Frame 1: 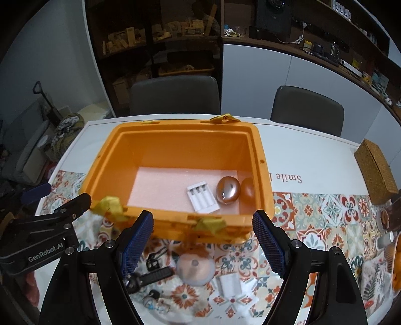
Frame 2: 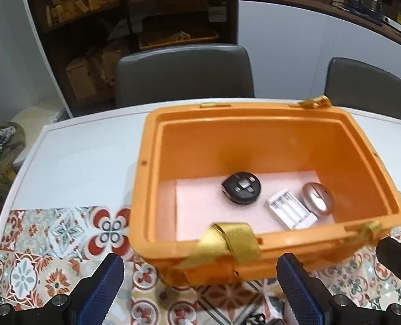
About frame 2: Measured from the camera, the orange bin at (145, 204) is 7.4 in away.
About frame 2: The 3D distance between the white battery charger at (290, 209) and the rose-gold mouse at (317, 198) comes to 1.8 in.
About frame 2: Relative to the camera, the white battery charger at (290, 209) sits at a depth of 12.3 in.
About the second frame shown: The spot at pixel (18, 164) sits 33.4 in from the camera.
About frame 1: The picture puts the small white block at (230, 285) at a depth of 8.6 in.
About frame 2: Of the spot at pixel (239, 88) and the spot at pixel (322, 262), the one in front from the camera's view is the spot at pixel (322, 262).
